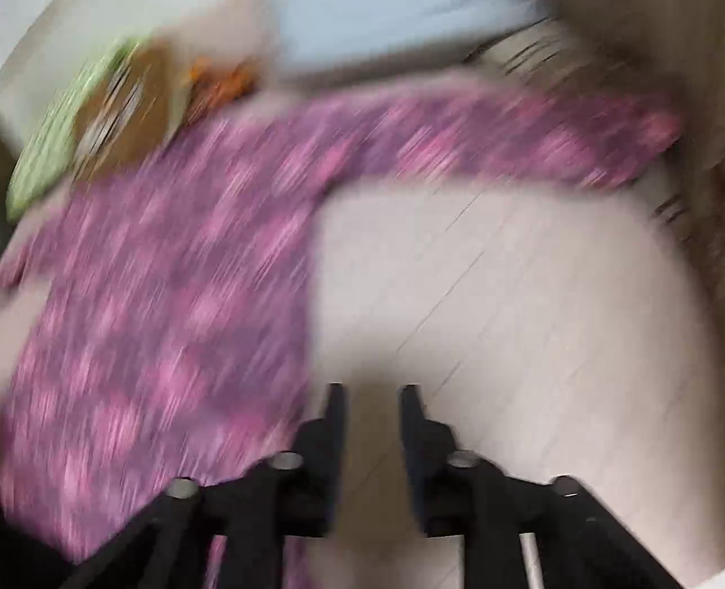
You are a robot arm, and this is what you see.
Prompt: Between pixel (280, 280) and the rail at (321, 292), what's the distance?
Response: I'd need a view that shows the rail, and this one doesn't.

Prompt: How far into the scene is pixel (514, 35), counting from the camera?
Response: ~33.7 cm.

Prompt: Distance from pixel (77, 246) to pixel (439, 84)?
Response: ~53.3 cm.

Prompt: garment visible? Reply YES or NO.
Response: YES.

